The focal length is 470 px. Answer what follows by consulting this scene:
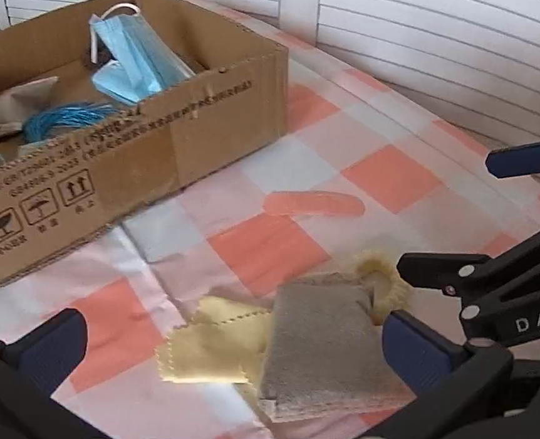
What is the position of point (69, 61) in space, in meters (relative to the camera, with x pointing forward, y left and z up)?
(0.440, 0.210, 0.167)

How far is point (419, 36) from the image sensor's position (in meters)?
0.467

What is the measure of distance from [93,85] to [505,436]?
43.1cm

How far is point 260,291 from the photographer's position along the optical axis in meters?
0.265

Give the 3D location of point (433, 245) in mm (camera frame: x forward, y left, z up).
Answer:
(289, -105, -17)

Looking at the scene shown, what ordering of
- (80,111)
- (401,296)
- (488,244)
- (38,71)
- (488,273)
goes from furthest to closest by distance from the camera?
1. (38,71)
2. (80,111)
3. (488,244)
4. (401,296)
5. (488,273)

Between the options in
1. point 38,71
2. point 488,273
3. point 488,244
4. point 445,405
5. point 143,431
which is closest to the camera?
point 445,405

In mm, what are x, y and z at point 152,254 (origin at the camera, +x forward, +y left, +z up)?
(280, 72, -22)

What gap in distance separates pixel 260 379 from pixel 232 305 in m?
0.050

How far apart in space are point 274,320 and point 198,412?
0.059 meters

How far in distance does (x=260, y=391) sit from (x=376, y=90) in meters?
0.313

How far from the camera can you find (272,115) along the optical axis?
13.08 inches

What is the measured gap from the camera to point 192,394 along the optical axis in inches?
8.53

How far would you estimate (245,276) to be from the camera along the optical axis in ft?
0.894

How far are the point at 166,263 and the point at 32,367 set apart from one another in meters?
0.179

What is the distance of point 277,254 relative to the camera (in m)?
0.285

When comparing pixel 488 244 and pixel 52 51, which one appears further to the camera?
pixel 52 51

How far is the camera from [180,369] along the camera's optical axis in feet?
0.727

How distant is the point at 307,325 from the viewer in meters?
0.216

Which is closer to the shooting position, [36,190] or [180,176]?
[36,190]

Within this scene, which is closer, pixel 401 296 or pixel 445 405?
pixel 445 405

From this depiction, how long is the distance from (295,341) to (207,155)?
15.2 cm

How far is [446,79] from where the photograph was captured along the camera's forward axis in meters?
0.485
